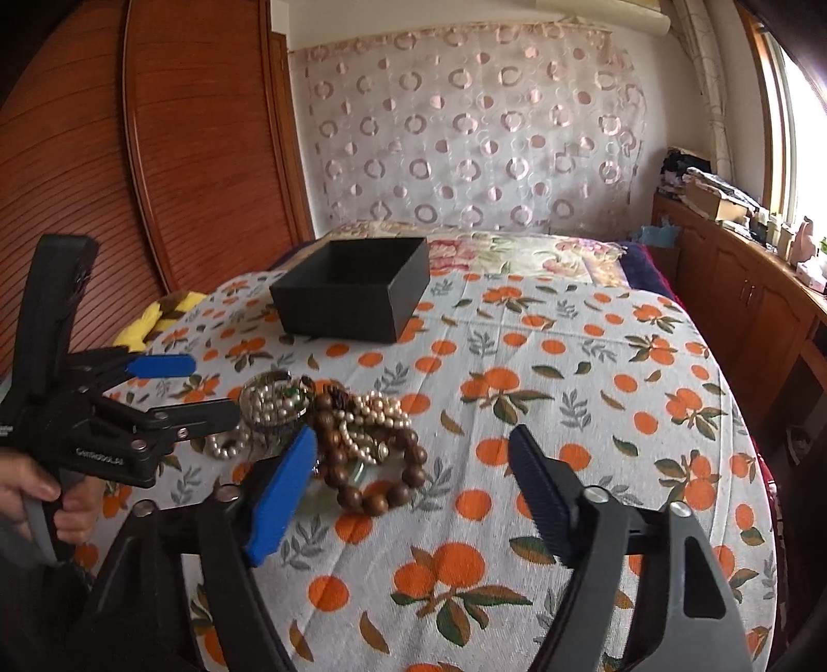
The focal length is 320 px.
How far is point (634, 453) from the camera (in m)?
0.16
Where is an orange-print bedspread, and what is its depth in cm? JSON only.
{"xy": [452, 582], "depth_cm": 12.3}
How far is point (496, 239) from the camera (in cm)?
124.7
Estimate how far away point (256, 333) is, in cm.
32.7
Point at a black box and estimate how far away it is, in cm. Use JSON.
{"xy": [360, 290], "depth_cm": 25.3}
